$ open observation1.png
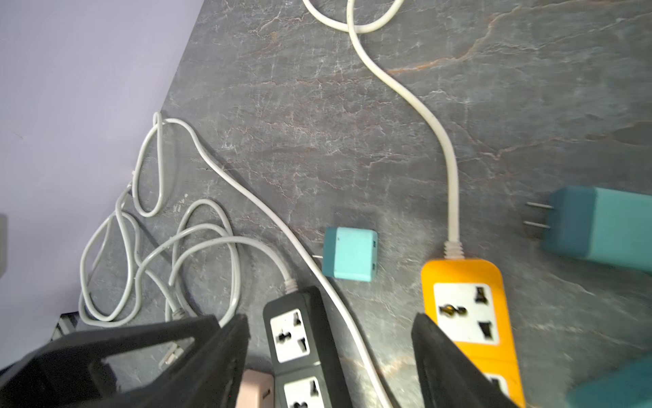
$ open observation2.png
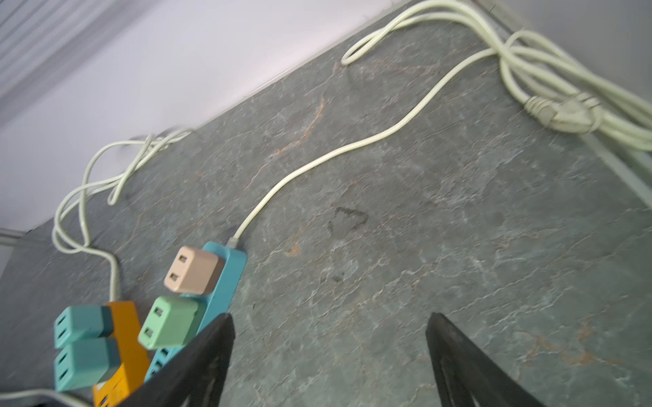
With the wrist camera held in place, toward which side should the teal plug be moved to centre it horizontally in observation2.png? right
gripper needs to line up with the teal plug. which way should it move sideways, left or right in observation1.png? right
